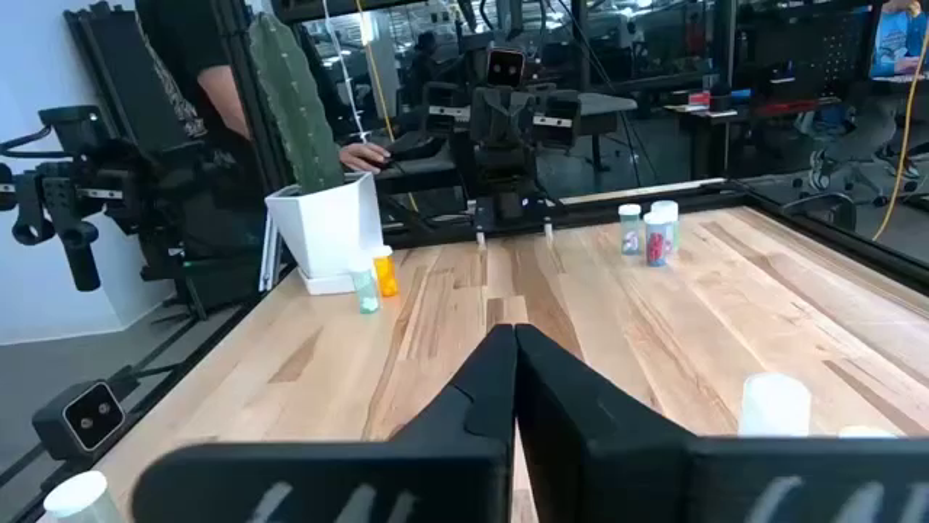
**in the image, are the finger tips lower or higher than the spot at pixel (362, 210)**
lower

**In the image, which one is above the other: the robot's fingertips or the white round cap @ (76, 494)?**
the robot's fingertips

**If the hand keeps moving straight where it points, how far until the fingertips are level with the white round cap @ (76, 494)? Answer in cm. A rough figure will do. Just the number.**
9

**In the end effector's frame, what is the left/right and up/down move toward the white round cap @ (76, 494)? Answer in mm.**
left 225; down 150

